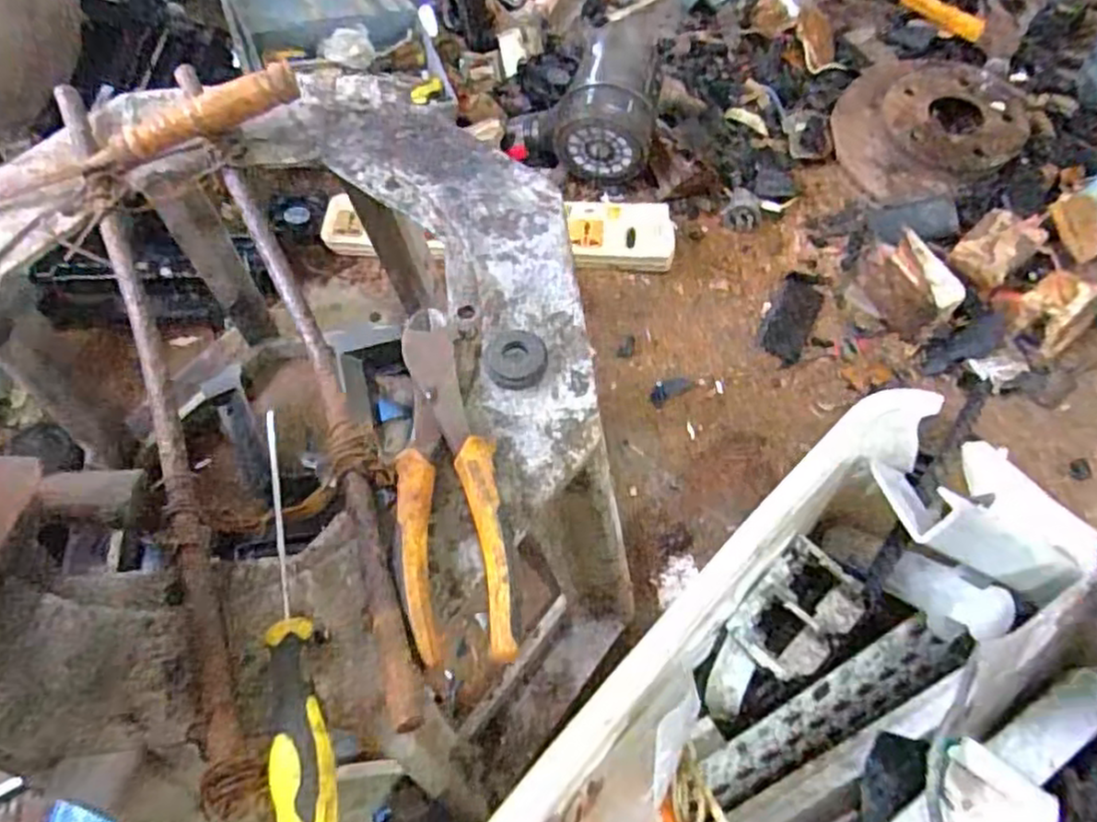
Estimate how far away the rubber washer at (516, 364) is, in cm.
37.0
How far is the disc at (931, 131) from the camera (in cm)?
86.8
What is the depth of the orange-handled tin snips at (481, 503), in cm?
33.2
